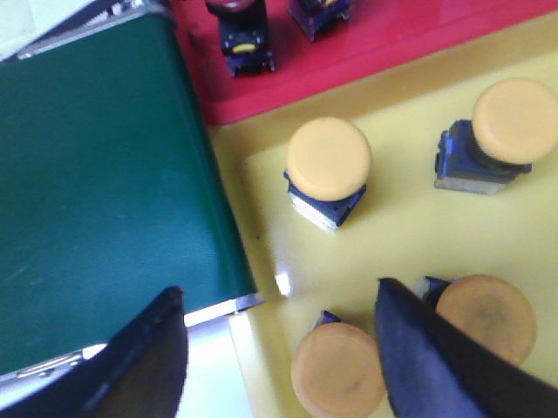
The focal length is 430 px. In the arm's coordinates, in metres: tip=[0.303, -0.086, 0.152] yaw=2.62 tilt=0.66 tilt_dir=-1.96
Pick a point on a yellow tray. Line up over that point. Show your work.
Yellow tray: at (411, 230)
Where the gripper would land: (311, 323)
Offset right in the image ≈ 0.062 m
Offset up in the image ≈ 0.052 m
Image right, in the arm's axes = (cos(yaw), sin(yaw)) = (cos(2.62), sin(2.62)) = (-0.867, 0.498)
Image up, in the arm's axes = (-sin(yaw), cos(yaw)) = (-0.498, -0.867)
Move = offset right × image right + offset up × image up = 0.062 × (-0.867, 0.498) + 0.052 × (-0.498, -0.867) = (-0.080, -0.014) m
Target = tip + move = (0.303, -0.086) + (-0.080, -0.014) = (0.223, -0.100) m
Length of the move = √((-0.080)² + (-0.014)²) = 0.081 m
Lined up to begin with (within 0.02 m)? 0.081 ≥ 0.02, so no
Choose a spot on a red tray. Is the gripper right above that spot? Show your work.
Red tray: at (386, 34)
Where the gripper would land: (311, 323)
Offset right in the image ≈ 0.056 m
Offset up in the image ≈ 0.179 m
Image right, in the arm's axes = (cos(yaw), sin(yaw)) = (cos(2.62), sin(2.62)) = (-0.867, 0.498)
Image up, in the arm's axes = (-sin(yaw), cos(yaw)) = (-0.498, -0.867)
Move = offset right × image right + offset up × image up = 0.056 × (-0.867, 0.498) + 0.179 × (-0.498, -0.867) = (-0.138, -0.127) m
Target = tip + move = (0.303, -0.086) + (-0.138, -0.127) = (0.165, -0.213) m
Length of the move = √((-0.138)² + (-0.127)²) = 0.188 m
Lined up (within 0.02 m)? 0.188 ≥ 0.02, so no
